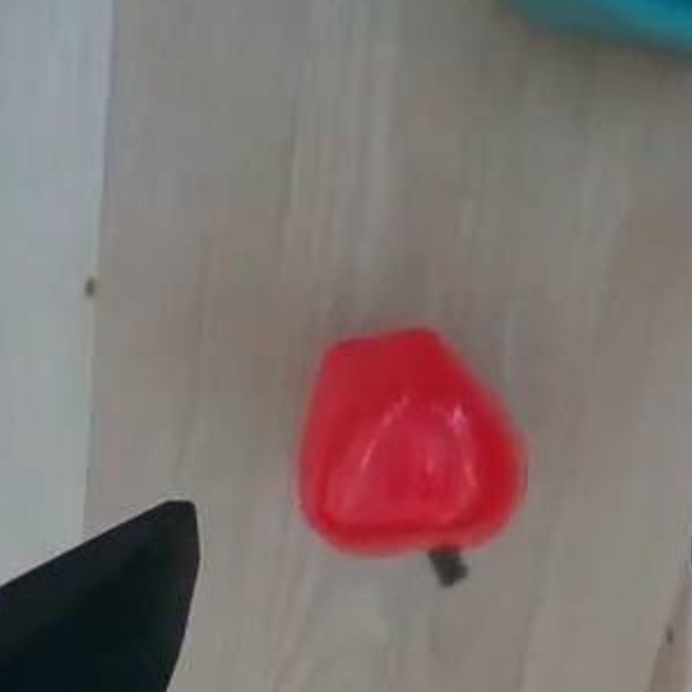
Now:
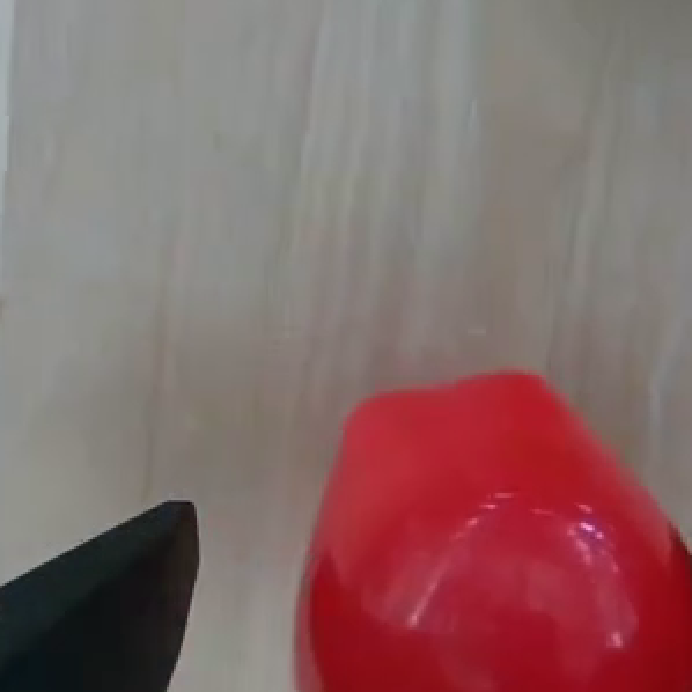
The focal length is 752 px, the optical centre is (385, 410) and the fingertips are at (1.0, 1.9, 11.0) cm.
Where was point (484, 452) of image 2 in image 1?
[400, 372]
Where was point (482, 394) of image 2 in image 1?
[401, 339]
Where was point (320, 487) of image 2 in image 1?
[307, 395]
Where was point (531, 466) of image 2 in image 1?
[424, 379]
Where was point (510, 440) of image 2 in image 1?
[414, 366]
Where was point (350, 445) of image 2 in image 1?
[324, 373]
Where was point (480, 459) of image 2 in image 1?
[397, 376]
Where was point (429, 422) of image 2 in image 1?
[370, 355]
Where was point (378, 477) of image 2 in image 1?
[343, 385]
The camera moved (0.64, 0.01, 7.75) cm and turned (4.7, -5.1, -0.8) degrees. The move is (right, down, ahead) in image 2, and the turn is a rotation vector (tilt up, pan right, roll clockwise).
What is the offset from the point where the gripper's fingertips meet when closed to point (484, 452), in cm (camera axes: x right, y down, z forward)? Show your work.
Match in image 1: (400, 372)
Lens distortion: small
Without the rotation = (400, 372) rotated by (-4.7, 5.1, 0.8) degrees = (467, 434)
Parallax in y = 434 - 452 = -18 px
Pixels from centre = 434 - 410 = 24 px
Depth = (focal length × move down - pixels from centre × move ahead) / parallax = (752 × 0.01 - 24 × 7.75) / (-18) = (7.52 - 186) / (-18) = -178.48 / (-18) = 9.9 cm
Right of the camera = (x - centre x) × depth / focal length = (484 - 385) × 9.9 / 752 = 1.3 cm
Down from the camera = (y - centre y) × depth / focal length = (452 - 410) × 9.9 / 752 = 0.6 cm
Offset = (right, down, depth) - fingertips = (1.3, 0.6, 9.9) - (1.0, 1.9, 11.0) = (0.3, -1.3, -1.1) cm
If I closed now, would that point be between the fingertips? maybe
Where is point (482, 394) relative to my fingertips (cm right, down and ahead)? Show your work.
Match in image 1: (401, 339)
Lens distortion: small, but the point shifts too little to triangulate reliably
Depth by eye ≈ 11.7 cm
Right of the camera = (x - centre x) × depth / focal length = (482 - 385) × 11.7 / 752 = 1.5 cm
Down from the camera = (y - centre y) × depth / focal length = (394 - 410) × 11.7 / 752 = -0.2 cm
Offset = (right, down, depth) - fingertips = (1.5, -0.2, 11.7) - (1.0, 1.9, 11.0) = (0.5, -2.1, 0.7) cm
If I closed now, would that point be between the fingertips? maybe
